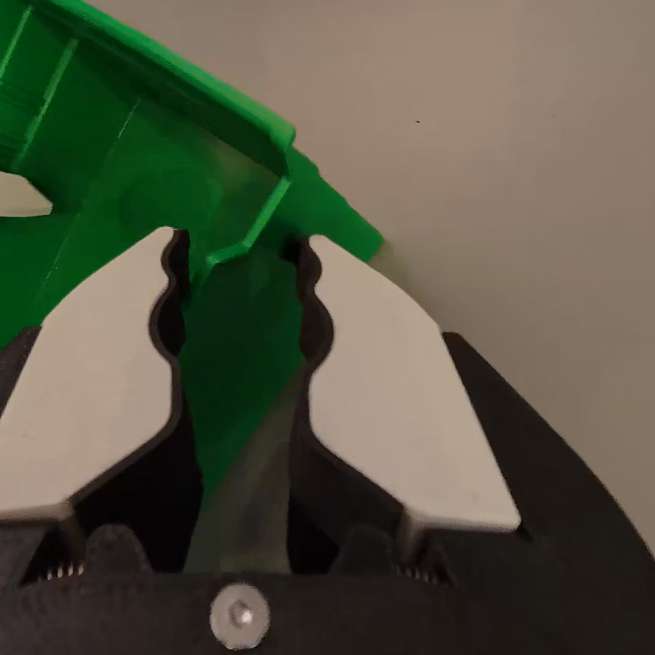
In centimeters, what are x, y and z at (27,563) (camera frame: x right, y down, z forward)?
(-3.5, 2.7, 5.4)

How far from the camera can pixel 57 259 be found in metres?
0.283

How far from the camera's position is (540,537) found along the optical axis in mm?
69

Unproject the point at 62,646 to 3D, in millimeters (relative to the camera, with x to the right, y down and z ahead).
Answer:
(-26, 30, 46)

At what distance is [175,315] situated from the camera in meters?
0.099

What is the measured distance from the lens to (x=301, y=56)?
22.8 cm

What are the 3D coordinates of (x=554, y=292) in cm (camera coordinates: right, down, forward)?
(7.1, -1.3, 17.9)

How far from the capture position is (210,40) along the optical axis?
255mm

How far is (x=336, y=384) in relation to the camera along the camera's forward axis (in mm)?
84

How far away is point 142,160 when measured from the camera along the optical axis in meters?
0.264

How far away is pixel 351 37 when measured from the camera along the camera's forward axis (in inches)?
8.54

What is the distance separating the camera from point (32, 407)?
0.070 meters
